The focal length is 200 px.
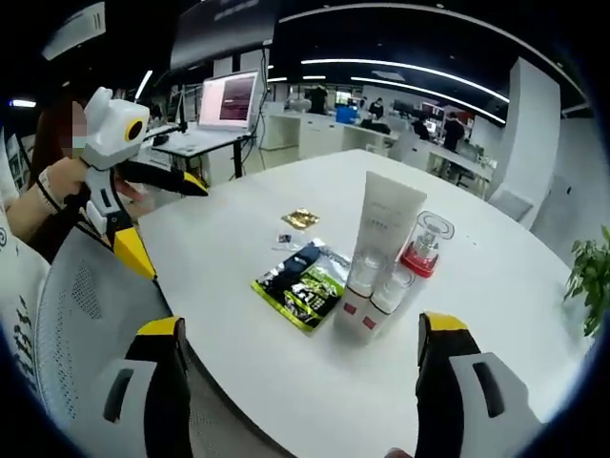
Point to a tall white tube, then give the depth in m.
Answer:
(386, 221), 0.180 m

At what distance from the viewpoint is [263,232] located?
403 millimetres

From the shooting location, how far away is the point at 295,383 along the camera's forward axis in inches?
7.01

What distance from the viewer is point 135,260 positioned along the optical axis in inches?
4.41

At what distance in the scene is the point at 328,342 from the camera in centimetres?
22.4

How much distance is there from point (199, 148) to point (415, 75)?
5663mm

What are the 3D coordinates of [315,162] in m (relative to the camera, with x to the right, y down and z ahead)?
(0.058, -0.282, 0.815)

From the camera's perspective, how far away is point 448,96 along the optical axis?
313.3cm

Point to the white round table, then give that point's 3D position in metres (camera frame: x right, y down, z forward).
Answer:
(386,386), at (0.100, 0.185, 0.169)

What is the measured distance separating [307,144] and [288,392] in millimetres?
3079

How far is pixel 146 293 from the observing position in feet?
0.76

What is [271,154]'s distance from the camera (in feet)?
11.11

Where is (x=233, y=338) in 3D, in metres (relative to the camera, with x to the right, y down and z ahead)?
(-0.086, 0.137, 0.218)

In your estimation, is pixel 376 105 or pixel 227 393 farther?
pixel 376 105

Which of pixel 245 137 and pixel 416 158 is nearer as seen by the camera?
pixel 245 137

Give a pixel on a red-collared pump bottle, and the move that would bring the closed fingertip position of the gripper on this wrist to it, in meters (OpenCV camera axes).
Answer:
(421, 250), offset (0.100, -0.036, 0.036)

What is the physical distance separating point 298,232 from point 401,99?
220.98 inches

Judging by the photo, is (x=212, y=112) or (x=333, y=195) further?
(x=212, y=112)

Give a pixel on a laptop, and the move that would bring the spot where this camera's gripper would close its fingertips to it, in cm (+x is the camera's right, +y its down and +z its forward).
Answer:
(233, 100), offset (-26.2, -53.1, 47.5)

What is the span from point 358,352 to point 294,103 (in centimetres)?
459.5

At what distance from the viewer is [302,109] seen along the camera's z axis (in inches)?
151.08
